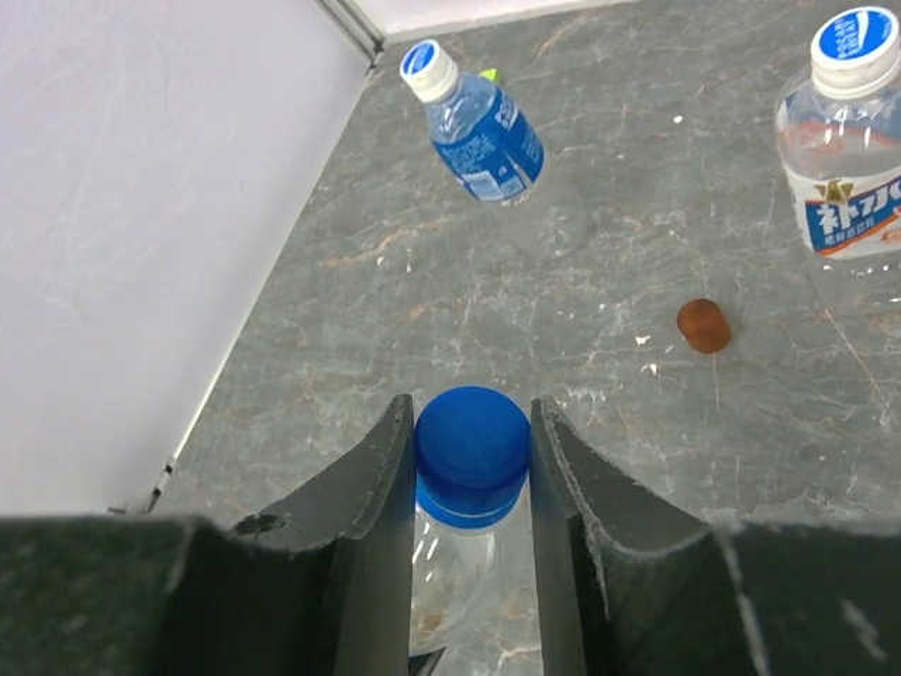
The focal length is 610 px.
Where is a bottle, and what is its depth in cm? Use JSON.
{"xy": [865, 106], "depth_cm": 24.7}
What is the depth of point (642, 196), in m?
0.501
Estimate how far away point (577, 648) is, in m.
0.068
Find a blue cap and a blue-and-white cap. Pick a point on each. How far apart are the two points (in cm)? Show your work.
Blue cap: at (470, 428), depth ~ 13.4 cm
Blue-and-white cap: at (856, 41), depth ~ 23.4 cm
Offset across the image ~ 20.0 cm
Depth offset = 23.4 - 13.4 = 10.0 cm
Distance = sqrt(offset across the image**2 + depth offset**2) = sqrt(20.0**2 + 10.0**2) = 22.4 cm
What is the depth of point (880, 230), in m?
0.293
